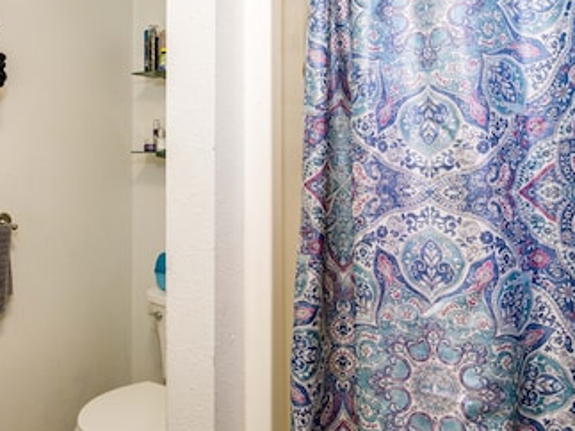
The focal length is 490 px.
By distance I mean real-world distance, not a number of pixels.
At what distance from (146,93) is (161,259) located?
0.78 meters

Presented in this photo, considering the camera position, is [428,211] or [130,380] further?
[130,380]

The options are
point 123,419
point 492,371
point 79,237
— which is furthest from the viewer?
point 79,237

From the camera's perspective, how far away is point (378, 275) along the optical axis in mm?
1003

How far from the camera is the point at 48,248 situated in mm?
1880

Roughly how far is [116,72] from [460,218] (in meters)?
1.73

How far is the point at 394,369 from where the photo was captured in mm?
1004

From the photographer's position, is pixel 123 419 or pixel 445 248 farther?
pixel 123 419

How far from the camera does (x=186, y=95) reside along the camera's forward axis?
99cm

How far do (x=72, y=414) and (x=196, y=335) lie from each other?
1.39 meters

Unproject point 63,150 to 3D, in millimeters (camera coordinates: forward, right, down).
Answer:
(1898, -934, -266)

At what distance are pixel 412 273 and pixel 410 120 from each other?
279mm

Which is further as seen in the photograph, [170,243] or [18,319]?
[18,319]

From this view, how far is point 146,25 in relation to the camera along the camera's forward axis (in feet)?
7.20

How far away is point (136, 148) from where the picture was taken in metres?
2.27

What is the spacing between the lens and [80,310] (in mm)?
2058

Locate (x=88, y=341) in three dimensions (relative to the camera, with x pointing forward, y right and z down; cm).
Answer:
(211, -88, 55)

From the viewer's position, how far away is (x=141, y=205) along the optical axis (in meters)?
2.28

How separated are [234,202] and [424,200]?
1.19 ft

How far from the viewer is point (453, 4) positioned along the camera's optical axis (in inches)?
36.9

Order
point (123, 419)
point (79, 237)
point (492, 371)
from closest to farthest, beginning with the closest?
point (492, 371), point (123, 419), point (79, 237)

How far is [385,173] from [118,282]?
5.39 ft

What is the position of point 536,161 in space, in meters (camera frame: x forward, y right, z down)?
(0.96, 0.41, -0.10)
